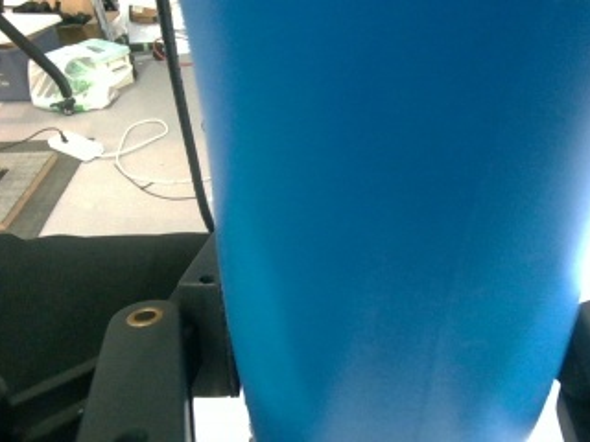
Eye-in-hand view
When you look at this photo, can you tell me which of the two, the spot at [201, 343] or the blue wall @ [391, 212], is positioned farther away from the camera that took it?
The spot at [201, 343].
How far from the camera would you say the spot at [146, 148] is?
224.7 cm.
What is the direct line distance between the spot at [511, 358] and the blue wall @ [391, 212]?
3.2 cm.
Which one is more distant from the lens: the spot at [69, 179] or the spot at [220, 365]?
The spot at [69, 179].
